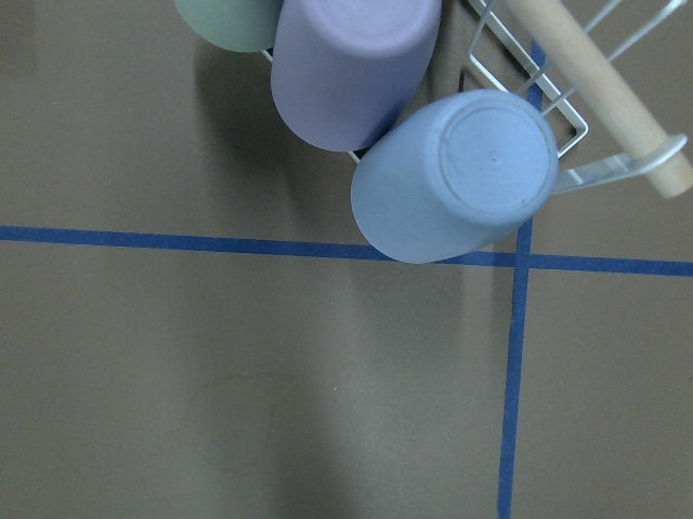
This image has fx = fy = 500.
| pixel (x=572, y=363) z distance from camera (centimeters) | 34.8 |
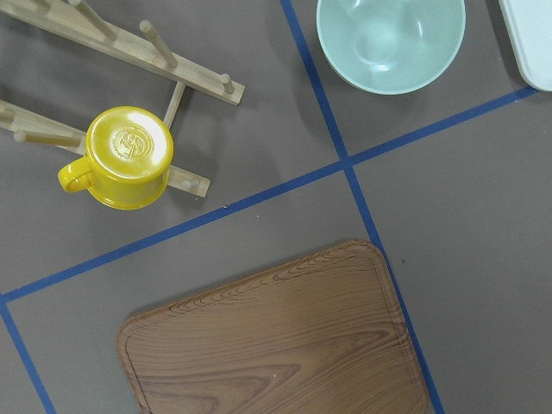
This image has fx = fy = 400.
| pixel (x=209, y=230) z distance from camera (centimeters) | 42.9 |
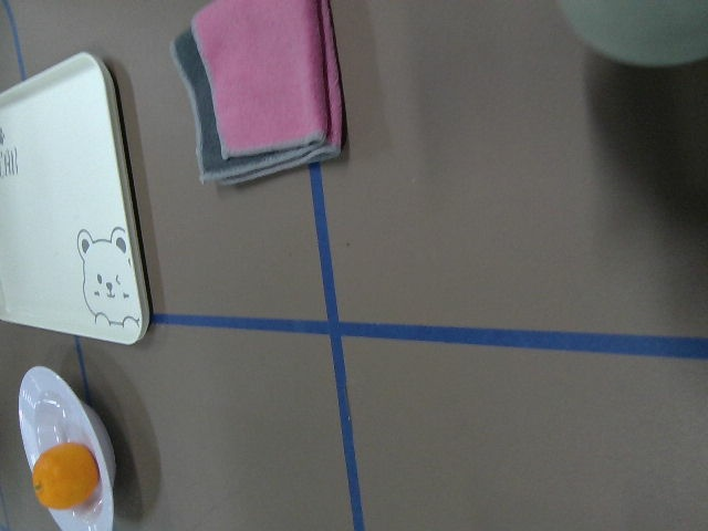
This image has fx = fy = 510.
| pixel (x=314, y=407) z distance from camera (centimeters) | 37.9 |
